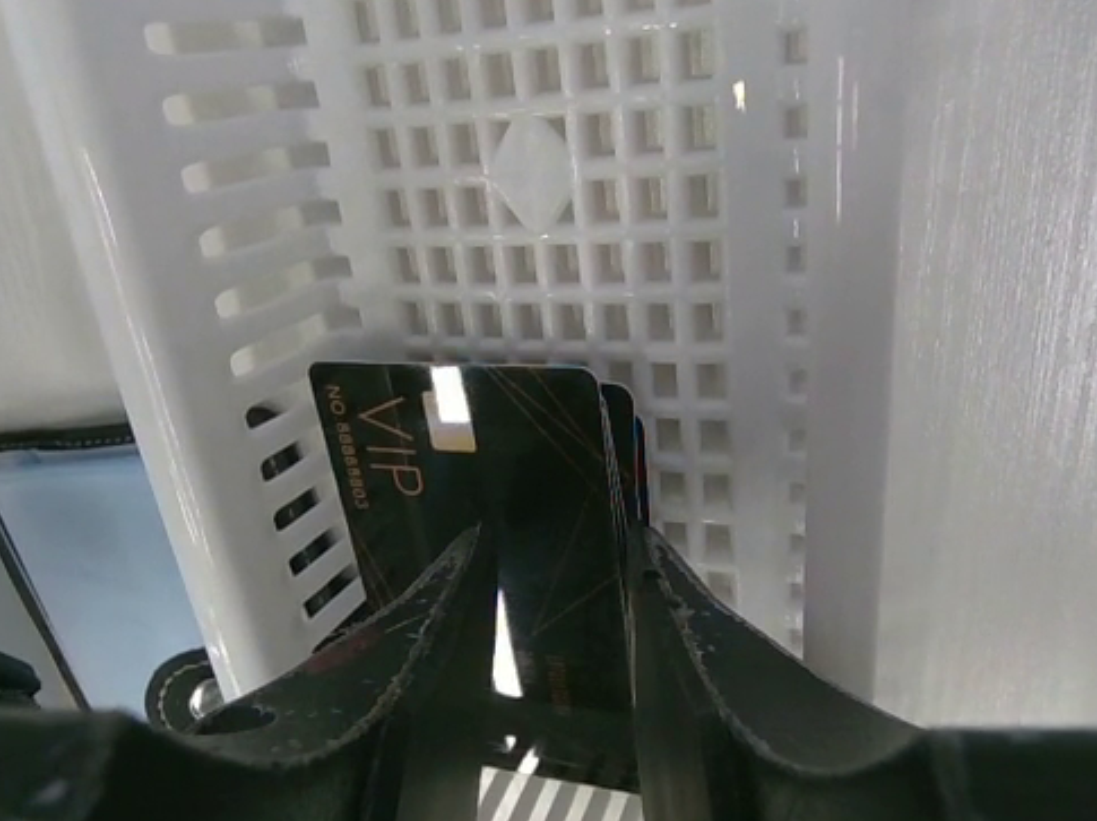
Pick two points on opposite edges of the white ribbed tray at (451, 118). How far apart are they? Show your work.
Real size ≈ 10.6 cm
Edges: (89, 284), (801, 284)
Size in the image = 801 - 89 = 712 px
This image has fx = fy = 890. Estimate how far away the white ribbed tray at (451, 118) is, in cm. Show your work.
Distance = focal length × real size / size in the image = 890 × 10.6 / 712 = 13.2 cm
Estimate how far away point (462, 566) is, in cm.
12.0
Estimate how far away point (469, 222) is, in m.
0.143
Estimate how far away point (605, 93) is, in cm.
12.7
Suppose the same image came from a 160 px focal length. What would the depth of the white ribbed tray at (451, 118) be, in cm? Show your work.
Distance = focal length × real size / size in the image = 160 × 10.6 / 712 = 2.4 cm
